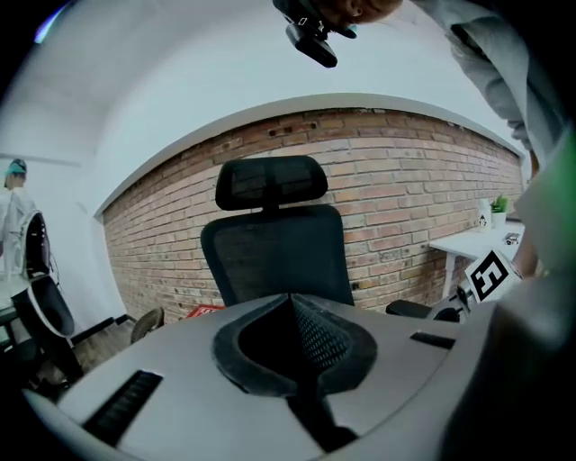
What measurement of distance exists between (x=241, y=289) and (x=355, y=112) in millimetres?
924

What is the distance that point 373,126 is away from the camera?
0.507m

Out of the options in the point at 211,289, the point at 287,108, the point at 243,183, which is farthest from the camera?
the point at 211,289

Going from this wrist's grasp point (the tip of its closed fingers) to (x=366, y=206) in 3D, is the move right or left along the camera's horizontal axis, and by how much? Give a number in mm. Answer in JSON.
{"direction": "right", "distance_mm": 335}

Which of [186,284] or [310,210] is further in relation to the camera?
[186,284]

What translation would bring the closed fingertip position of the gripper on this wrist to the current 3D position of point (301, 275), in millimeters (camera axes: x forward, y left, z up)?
(352, -36, -117)

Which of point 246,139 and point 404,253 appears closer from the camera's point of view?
point 404,253

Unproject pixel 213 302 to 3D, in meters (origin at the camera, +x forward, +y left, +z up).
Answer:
(0.720, 0.466, -0.463)

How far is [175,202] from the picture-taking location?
0.740 m

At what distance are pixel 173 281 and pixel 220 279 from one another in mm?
770

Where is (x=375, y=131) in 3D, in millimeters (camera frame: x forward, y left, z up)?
(507, -421, 470)

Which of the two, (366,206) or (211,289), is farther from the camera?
(211,289)

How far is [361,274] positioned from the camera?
1.839ft

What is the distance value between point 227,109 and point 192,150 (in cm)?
39.8

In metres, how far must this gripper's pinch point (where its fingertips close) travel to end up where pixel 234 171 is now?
0.397

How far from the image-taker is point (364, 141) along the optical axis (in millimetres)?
524

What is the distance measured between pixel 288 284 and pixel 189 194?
773 mm

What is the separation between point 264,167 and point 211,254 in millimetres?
341

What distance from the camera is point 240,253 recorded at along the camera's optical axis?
1.436ft

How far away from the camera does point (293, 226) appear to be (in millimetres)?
497

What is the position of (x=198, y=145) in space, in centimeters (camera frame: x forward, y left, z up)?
(68.5, 56.8, 52.0)

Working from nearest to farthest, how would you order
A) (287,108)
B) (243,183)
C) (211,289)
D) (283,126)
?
(243,183)
(287,108)
(283,126)
(211,289)

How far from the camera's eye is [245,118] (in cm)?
50.5

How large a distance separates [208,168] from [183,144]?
0.730ft

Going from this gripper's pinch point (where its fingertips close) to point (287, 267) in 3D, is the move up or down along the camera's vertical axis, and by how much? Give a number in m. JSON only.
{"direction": "down", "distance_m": 0.086}

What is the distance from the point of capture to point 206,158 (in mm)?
677

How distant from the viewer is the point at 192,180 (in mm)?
703
